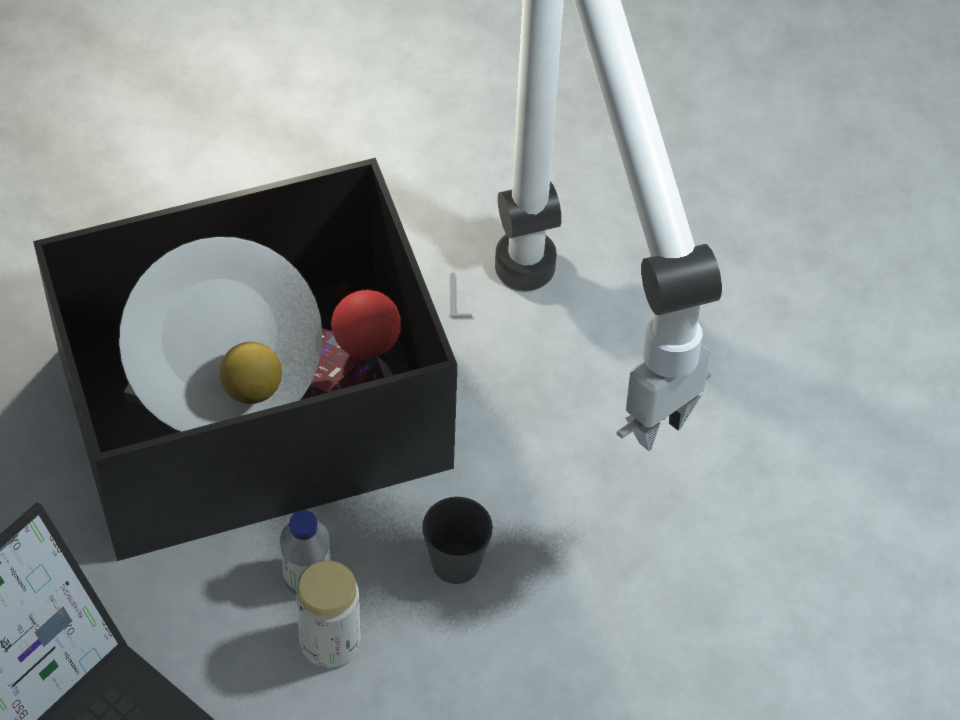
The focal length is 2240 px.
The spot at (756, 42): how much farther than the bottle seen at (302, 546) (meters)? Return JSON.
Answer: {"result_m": 0.56}
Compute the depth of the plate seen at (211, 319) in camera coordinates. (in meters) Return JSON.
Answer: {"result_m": 2.50}
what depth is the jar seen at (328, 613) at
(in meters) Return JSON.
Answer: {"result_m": 2.36}
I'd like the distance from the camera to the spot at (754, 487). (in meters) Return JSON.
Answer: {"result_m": 2.61}
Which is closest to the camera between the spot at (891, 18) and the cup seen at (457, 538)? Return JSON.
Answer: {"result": "cup seen at (457, 538)"}
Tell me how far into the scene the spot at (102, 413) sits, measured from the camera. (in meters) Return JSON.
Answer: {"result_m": 2.63}
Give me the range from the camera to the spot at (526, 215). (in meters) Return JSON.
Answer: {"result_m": 2.65}
